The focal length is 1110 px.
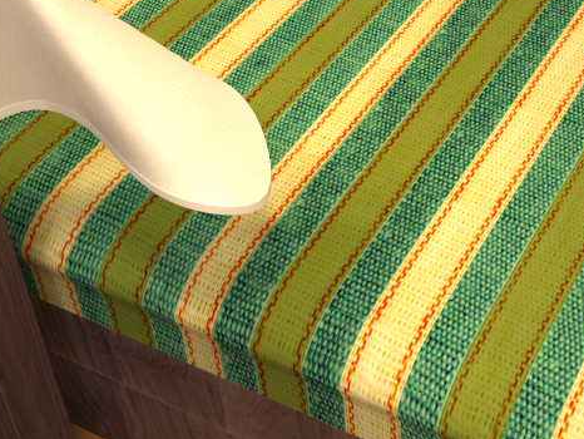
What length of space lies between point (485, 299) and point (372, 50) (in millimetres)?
409

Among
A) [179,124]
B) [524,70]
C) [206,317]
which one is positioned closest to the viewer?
[179,124]

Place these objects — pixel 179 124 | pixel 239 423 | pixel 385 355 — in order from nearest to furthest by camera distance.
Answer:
pixel 179 124, pixel 385 355, pixel 239 423

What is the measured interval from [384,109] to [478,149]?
0.40 ft

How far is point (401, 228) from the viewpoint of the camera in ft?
3.58

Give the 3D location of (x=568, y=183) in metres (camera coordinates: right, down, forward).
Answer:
(0.28, -0.04, 1.12)

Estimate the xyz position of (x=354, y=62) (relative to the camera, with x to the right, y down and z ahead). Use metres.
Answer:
(0.07, -0.18, 1.30)

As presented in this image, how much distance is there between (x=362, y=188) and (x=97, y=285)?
282 millimetres

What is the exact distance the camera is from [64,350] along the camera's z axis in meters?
1.28

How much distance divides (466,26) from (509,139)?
220 mm

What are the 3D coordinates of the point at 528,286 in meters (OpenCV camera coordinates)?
(0.22, 0.06, 1.02)

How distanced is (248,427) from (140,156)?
0.36 metres

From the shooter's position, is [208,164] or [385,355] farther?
[385,355]

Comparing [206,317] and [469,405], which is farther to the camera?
[206,317]

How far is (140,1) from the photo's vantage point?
1424 mm

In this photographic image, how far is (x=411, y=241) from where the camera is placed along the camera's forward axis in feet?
3.54

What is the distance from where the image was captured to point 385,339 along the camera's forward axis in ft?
3.31

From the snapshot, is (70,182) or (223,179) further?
(70,182)

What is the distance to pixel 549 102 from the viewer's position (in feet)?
3.99

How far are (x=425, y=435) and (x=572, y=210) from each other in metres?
0.27

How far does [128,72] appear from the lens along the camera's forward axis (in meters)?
0.90

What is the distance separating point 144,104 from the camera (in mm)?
909

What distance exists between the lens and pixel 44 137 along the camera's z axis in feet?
4.07
